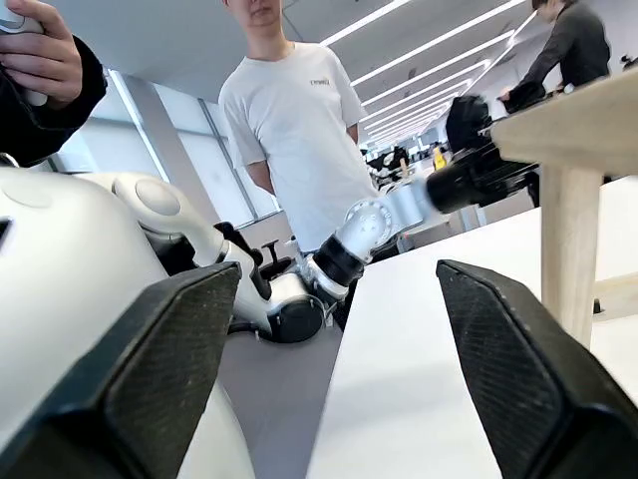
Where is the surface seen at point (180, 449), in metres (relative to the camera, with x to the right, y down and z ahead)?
(-0.035, 0.046, 0.071)

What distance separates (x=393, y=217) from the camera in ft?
1.150

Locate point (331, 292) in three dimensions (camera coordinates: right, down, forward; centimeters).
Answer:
(0.0, 4.9, 37.6)

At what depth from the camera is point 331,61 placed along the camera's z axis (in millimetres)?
976

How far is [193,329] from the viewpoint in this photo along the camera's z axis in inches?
2.88

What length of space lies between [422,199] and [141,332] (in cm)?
31.9

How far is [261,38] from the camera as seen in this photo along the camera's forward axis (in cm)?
91.2

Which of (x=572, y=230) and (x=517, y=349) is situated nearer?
(x=517, y=349)

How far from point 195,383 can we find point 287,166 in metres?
0.971

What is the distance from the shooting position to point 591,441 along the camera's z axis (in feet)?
0.174

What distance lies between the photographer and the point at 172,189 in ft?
1.051

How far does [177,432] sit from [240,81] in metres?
1.083

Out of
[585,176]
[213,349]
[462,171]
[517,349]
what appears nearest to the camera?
[517,349]

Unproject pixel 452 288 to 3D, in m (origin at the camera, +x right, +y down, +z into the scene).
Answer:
(0.036, 0.011, 0.092)

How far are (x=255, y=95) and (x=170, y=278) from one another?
102.4 centimetres

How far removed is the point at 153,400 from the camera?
62mm

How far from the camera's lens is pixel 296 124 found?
0.958m

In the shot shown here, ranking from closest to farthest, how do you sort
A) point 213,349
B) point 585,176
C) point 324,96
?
point 213,349
point 585,176
point 324,96

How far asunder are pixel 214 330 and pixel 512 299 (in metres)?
0.075

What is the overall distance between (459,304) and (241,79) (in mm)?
1075

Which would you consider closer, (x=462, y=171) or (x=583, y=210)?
(x=583, y=210)

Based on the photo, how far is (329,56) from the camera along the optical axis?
0.972m

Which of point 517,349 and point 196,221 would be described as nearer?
point 517,349
